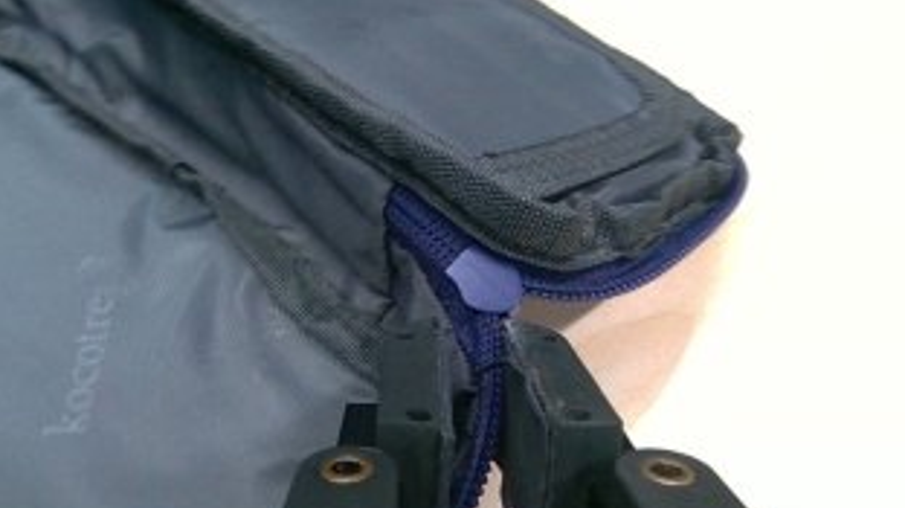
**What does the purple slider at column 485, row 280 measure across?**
~1.4 cm

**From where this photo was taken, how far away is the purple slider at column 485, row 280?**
~10.7 cm

